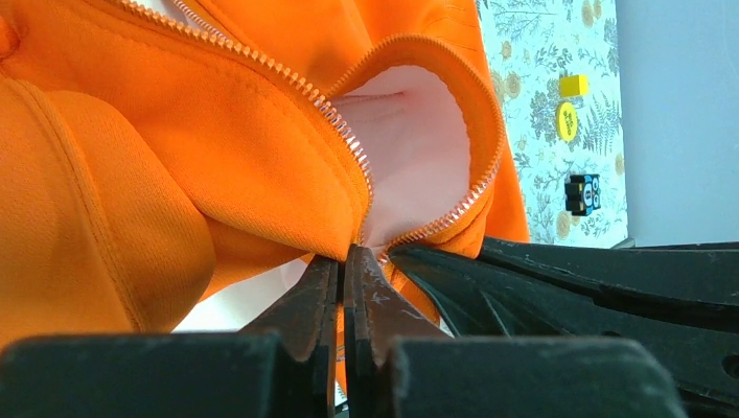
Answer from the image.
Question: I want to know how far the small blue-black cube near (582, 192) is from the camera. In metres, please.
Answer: Maybe 0.592 m.

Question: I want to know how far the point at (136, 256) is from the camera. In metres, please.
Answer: Maybe 0.126 m.

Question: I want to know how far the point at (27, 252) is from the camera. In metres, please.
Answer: Maybe 0.117 m.

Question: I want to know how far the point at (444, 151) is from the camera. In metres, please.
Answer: Maybe 0.187 m.

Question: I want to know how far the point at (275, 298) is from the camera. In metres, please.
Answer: Maybe 0.300 m.

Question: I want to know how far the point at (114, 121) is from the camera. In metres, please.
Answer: Maybe 0.128 m.

